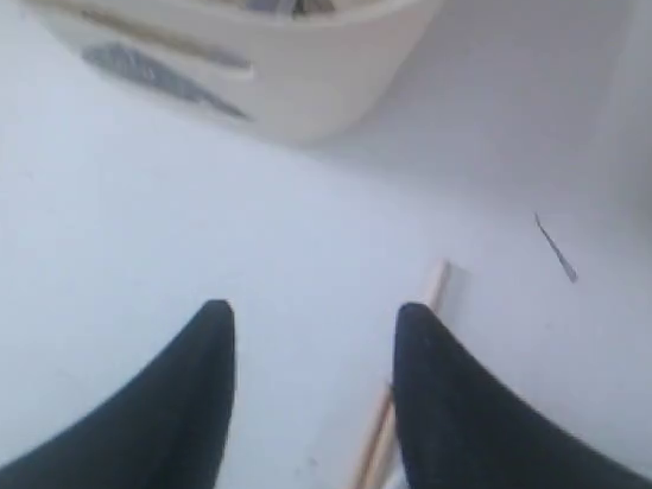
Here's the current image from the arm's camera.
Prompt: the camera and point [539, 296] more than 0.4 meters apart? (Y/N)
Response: N

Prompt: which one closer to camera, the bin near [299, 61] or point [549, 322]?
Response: The bin near [299, 61] is in front.

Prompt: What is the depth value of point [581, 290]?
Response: 0.288 meters.

